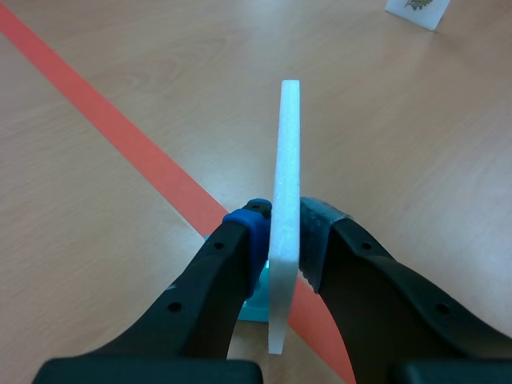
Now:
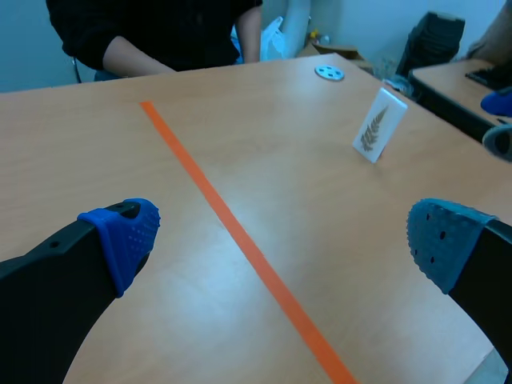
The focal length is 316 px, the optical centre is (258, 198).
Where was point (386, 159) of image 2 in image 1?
[450, 20]
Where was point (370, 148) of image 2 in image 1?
[425, 3]
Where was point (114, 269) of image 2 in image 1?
on the gripper
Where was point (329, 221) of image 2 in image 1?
[403, 155]
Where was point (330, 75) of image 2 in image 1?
out of view
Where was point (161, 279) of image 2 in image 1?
out of view
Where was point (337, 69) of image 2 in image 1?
out of view
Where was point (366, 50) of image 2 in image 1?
out of view
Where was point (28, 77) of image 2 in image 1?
out of view
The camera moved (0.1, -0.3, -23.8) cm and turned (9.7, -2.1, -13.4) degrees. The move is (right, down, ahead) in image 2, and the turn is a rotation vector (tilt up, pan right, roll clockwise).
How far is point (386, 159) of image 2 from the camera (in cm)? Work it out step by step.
In image 1: (450, 20)
Lens distortion: small
Corrected for the turn = (450, 20) rotated by (-9.7, 2.1, 13.4) degrees = (482, 128)
Shift in x = 482 - 386 = 96 px
Pixels from centre = 482 - 258 = 224 px
Depth = (focal length · move right - pixels from centre · move ahead) / shift = (316 · 0.1 - 224 · (-23.8)) / 96 = (31.6 - (-5331.2)) / 96 = 5362.8 / 96 = 55.9 cm
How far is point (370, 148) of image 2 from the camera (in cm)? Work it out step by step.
In image 1: (425, 3)
Lens distortion: small
Corrected for the turn = (425, 3) rotated by (-9.7, 2.1, 13.4) degrees = (460, 108)
Shift in x = 460 - 370 = 90 px
Pixels from centre = 460 - 258 = 202 px
Depth = (focal length · move right - pixels from centre · move ahead) / shift = (316 · 0.1 - 202 · (-23.8)) / 90 = (31.6 - (-4807.6)) / 90 = 4839.2 / 90 = 53.8 cm
